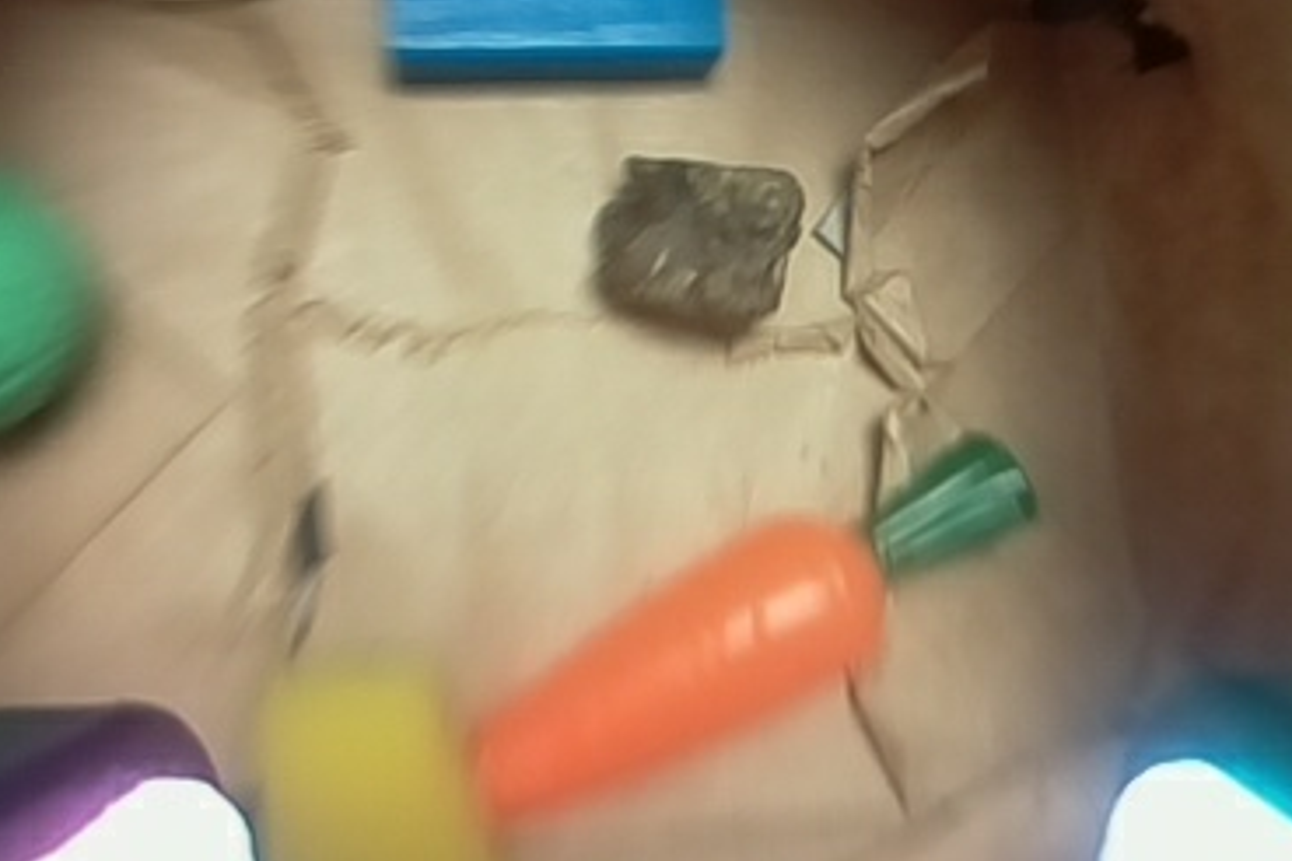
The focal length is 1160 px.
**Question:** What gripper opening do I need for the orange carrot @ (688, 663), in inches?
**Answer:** 1.1 in

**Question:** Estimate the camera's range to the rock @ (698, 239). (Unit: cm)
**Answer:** 20.3 cm

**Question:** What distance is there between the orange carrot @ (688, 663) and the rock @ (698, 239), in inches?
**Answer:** 2.9 in

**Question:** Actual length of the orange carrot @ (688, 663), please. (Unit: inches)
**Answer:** 3.1 in

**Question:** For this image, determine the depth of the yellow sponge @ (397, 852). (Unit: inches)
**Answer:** 6.9 in

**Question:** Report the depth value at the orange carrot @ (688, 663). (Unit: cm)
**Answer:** 19.2 cm

